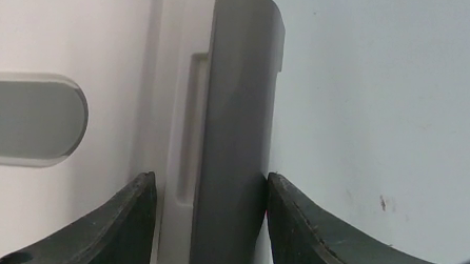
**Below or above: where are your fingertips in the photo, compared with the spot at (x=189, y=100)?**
below

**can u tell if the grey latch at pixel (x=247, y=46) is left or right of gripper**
right

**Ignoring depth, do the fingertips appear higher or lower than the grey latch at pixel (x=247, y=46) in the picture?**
lower

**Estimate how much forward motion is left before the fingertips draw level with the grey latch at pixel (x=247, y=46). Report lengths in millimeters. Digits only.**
31

